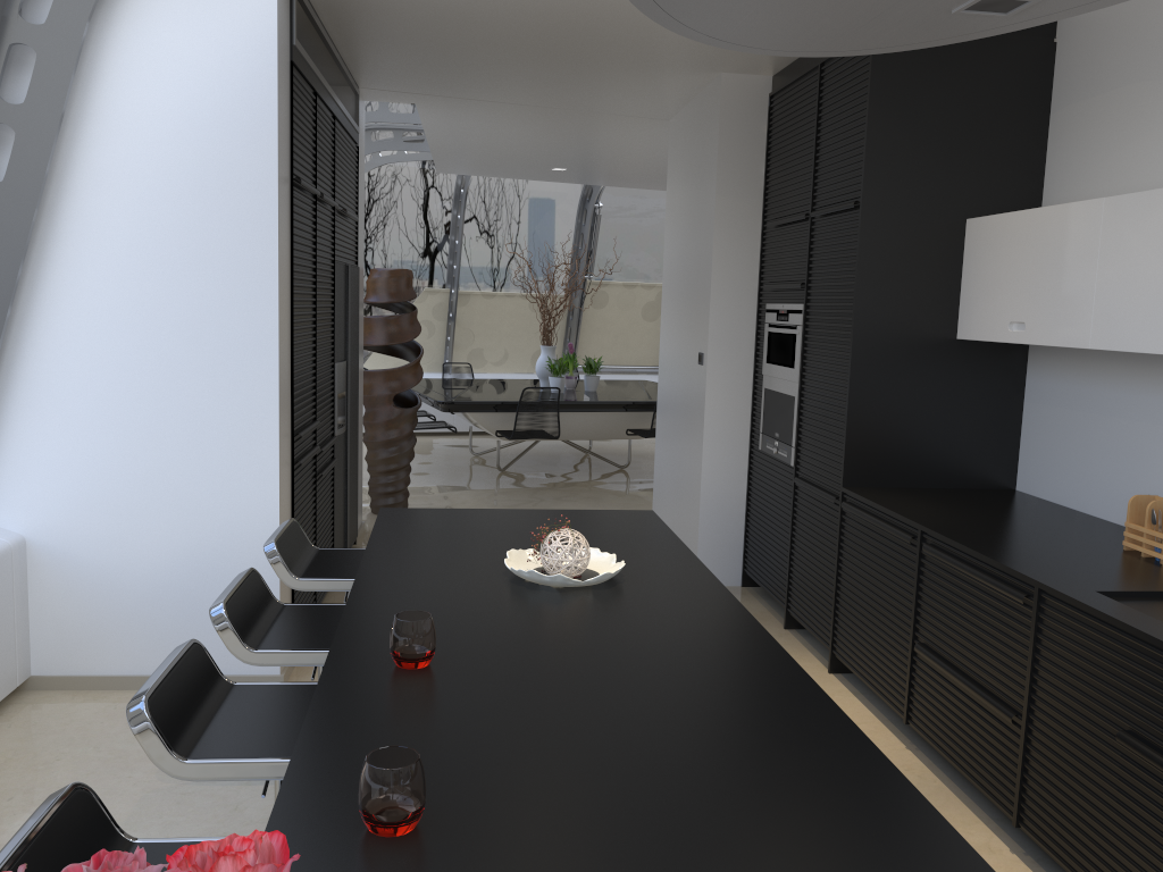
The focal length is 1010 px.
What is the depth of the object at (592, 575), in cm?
283.1
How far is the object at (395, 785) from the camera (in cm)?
144.6
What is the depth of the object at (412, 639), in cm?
209.2
